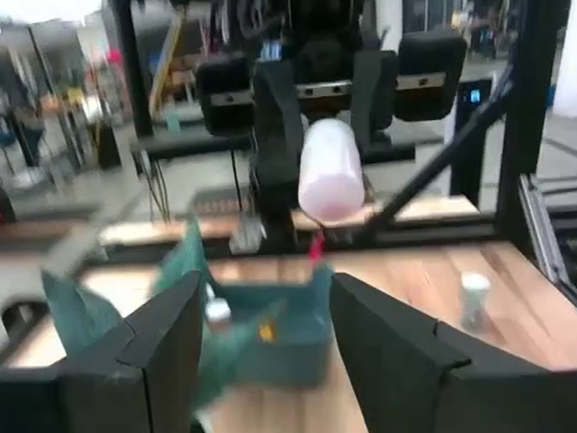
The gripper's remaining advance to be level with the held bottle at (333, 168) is 9.5 centimetres.
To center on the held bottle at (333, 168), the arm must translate right.
